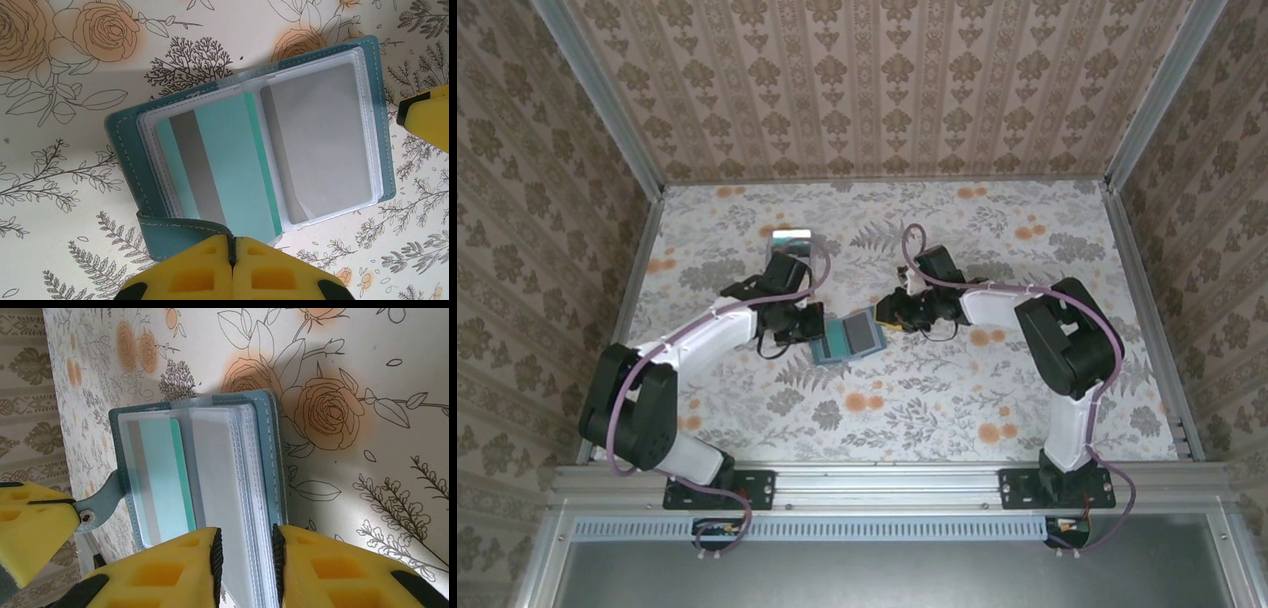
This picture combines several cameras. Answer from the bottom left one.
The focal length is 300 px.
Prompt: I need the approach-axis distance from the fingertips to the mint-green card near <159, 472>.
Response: 76 millimeters

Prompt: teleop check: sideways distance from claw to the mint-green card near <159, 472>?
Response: left by 50 millimeters

